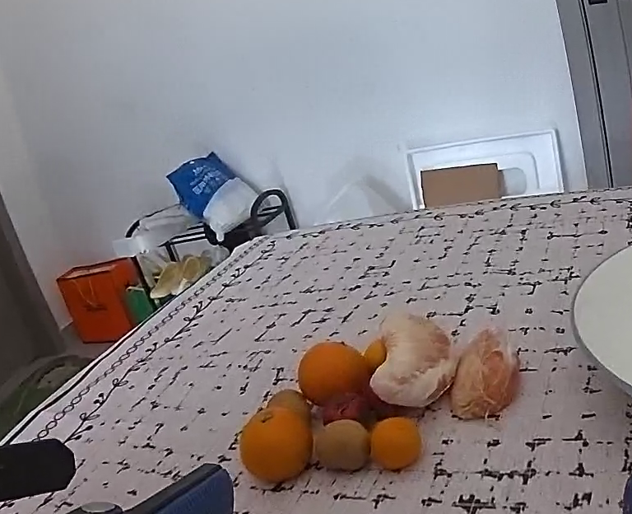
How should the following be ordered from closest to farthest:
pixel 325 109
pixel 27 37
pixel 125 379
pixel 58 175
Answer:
1. pixel 125 379
2. pixel 325 109
3. pixel 27 37
4. pixel 58 175

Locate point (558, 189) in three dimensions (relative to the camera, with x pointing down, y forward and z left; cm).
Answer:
(-20.8, 169.9, -70.1)

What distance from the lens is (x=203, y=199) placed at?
2072mm

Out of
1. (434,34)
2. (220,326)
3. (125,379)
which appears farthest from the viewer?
(434,34)

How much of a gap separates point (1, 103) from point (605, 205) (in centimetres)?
277.5

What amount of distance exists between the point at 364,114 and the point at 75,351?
1751mm

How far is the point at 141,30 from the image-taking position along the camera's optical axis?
84.08 inches

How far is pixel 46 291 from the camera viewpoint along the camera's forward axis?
2793mm

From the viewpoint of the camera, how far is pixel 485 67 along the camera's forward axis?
1.696 meters

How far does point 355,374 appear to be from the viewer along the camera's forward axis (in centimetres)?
33.4

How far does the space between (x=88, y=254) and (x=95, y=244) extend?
0.086 m

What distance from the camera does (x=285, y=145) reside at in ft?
6.879

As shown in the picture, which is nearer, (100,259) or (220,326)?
(220,326)

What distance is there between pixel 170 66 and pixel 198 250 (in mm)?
686

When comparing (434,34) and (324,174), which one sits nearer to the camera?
(434,34)

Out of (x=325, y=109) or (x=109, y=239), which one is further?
(x=109, y=239)

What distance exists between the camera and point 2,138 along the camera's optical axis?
8.489 ft

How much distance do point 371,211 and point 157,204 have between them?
3.324 ft

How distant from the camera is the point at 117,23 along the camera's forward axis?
2.163 m

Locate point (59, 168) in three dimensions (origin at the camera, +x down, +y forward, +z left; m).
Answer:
(-0.413, 2.589, 1.163)

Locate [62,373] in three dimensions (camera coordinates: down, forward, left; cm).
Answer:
(47.7, 251.8, 113.5)

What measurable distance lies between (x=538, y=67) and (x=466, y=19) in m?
0.252

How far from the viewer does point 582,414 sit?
26.9 centimetres
